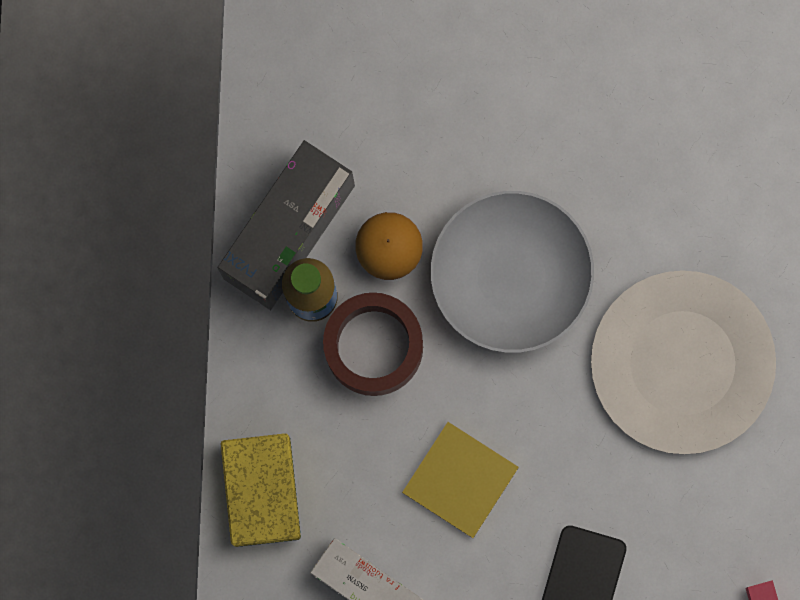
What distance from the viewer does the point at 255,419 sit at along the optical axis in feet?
10.848

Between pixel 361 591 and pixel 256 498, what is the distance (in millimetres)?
146

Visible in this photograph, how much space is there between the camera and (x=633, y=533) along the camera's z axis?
328.4 centimetres

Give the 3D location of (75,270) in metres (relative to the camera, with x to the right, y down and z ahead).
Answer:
(-0.419, -0.038, 4.041)

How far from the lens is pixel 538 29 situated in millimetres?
3355

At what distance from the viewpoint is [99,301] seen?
403.5 centimetres

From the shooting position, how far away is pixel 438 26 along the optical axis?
11.015 feet

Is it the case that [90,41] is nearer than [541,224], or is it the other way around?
[541,224]

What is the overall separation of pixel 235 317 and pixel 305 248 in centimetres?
11.5

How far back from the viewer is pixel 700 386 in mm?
3298

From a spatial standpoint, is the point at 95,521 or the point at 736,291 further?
the point at 95,521

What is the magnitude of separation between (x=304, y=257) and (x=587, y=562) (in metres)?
0.438

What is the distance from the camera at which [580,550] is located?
3274mm

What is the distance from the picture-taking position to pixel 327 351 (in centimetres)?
326.6

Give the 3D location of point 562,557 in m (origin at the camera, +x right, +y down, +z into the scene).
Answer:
(0.170, 0.269, 3.274)

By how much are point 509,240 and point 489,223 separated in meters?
0.029

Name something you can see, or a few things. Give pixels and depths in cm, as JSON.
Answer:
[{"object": "plate", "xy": [683, 362], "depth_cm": 330.2}, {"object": "sponge", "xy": [260, 490], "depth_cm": 326.0}]
